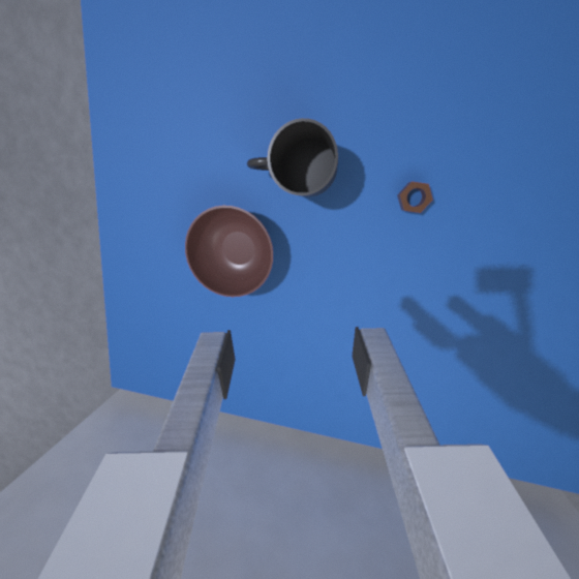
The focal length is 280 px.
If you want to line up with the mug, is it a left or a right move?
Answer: That's right.
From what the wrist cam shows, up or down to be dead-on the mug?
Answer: Up, toward the mug.
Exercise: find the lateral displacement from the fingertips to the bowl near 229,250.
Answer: I'd say 3.9 inches to the left.
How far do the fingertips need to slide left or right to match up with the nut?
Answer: 7.3 inches to the right, more or less.
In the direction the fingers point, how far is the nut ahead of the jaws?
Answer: 12.0 inches in the pointing direction.
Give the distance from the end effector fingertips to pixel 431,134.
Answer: It measures 15.6 inches.
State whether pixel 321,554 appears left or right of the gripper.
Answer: Going by the photo, right.
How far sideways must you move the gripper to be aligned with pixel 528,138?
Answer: 12.2 inches to the right, approximately.
